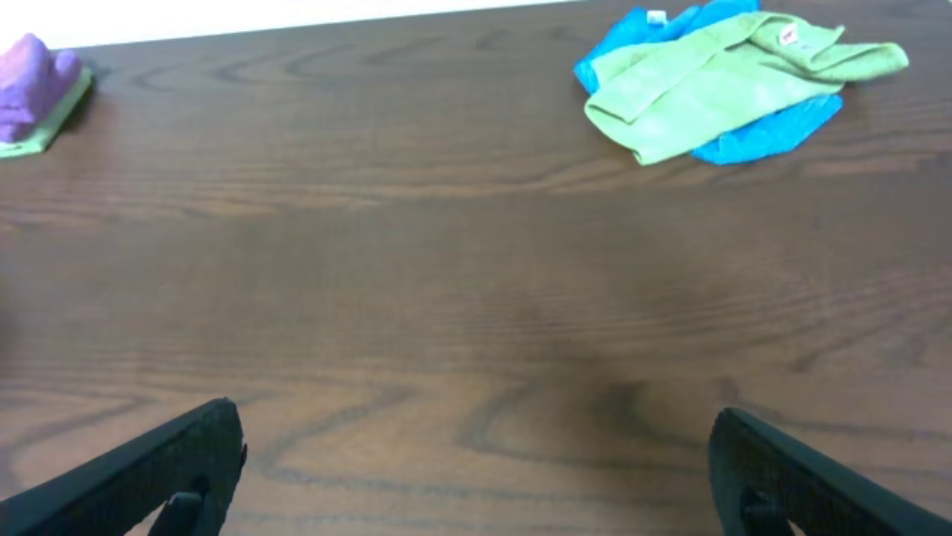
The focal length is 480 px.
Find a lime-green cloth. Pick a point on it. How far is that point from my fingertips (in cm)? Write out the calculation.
Where the fingertips would meet: pixel (470, 443), depth ≈ 9.5 cm
Lime-green cloth: pixel (692, 87), depth ≈ 46.5 cm
Ahead = object depth - fingertip depth = 46.5 - 9.5 = 37.0 cm
Right of the fingertips ≈ 21.4 cm
Down from the fingertips ≈ -20.8 cm
Straight-line distance = √(ahead² + right² + down²) = √(37.0² + 21.4² + (-20.8)²) = 47.5 cm
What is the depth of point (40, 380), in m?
0.36
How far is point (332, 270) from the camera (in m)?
0.40
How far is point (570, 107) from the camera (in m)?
0.50
